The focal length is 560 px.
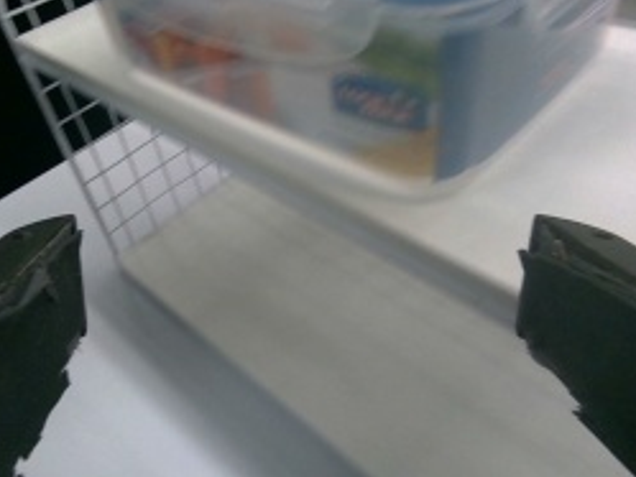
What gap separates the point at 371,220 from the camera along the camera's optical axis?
0.548 ft

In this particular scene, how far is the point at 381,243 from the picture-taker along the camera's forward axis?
169mm

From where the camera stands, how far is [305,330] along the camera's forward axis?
1.208ft

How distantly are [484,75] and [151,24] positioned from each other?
0.129 m

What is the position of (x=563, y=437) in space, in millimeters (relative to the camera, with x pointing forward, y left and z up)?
(306, -125, -102)

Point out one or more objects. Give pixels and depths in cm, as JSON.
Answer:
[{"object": "container", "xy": [353, 24], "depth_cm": 13.8}]

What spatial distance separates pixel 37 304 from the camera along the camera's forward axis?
7.2cm

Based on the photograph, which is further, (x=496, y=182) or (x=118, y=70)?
(x=118, y=70)

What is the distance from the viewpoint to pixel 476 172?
6.70 inches

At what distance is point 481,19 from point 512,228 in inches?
2.28

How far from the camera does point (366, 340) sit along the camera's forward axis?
1.172 ft

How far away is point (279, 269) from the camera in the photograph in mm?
408

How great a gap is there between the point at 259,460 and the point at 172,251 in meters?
0.180

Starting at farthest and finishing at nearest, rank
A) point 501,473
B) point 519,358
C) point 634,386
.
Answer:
1. point 519,358
2. point 501,473
3. point 634,386

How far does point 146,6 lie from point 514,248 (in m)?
0.154

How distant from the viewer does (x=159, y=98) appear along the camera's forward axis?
0.230 meters

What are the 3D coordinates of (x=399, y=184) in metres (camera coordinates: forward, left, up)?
(0.169, -0.024, 0.016)

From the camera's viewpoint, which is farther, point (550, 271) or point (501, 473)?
point (501, 473)
